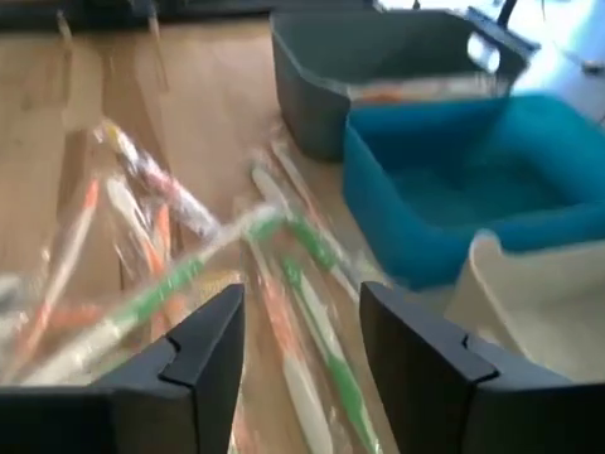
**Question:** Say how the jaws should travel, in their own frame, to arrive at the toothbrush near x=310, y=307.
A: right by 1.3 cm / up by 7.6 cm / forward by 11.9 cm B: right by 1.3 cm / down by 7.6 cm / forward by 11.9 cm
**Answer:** B

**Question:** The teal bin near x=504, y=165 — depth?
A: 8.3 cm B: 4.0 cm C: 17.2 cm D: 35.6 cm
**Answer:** D

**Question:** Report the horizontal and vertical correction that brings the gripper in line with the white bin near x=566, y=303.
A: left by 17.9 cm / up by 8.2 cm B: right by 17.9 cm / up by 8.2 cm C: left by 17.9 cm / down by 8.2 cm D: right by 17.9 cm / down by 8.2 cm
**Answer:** D

